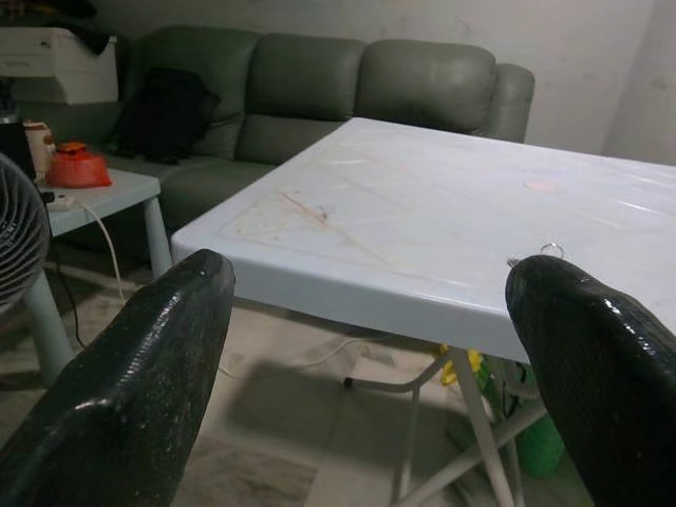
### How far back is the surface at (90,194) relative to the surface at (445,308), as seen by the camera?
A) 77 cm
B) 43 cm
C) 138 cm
A) 77 cm

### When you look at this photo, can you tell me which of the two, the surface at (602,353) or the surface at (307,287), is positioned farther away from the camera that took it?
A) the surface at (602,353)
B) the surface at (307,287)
B) the surface at (307,287)

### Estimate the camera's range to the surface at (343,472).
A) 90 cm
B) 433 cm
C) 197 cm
A) 90 cm

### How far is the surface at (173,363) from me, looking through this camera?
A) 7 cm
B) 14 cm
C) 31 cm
A) 7 cm

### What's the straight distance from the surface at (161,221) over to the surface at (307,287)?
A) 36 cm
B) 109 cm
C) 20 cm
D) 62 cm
B) 109 cm

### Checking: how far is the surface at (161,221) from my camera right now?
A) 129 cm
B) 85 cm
A) 129 cm

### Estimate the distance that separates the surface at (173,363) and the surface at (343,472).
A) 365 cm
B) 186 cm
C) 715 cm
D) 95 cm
D) 95 cm

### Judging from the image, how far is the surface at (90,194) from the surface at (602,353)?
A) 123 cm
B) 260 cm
A) 123 cm

